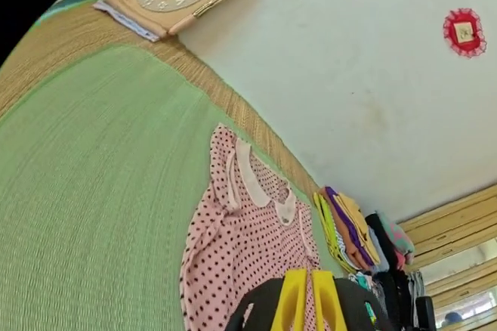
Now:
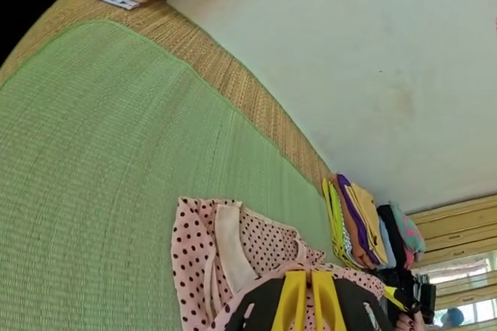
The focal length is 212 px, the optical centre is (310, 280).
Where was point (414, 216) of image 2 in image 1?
[401, 225]
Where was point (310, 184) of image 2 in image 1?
[303, 194]
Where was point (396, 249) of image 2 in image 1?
[387, 254]
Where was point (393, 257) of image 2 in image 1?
[385, 260]
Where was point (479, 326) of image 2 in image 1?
[479, 318]
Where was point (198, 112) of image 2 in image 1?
[214, 128]
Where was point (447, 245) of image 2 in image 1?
[435, 246]
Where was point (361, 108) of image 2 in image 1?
[340, 127]
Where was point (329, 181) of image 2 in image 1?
[319, 194]
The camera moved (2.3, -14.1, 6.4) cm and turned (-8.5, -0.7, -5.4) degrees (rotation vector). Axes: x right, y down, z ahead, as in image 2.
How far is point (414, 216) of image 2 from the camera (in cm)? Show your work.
Match in image 1: (401, 225)
Lens distortion: too large to triangulate
Depth ≈ 168.9 cm
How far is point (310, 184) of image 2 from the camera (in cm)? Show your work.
Match in image 1: (303, 194)
Lens distortion: too large to triangulate
Depth ≈ 78.1 cm
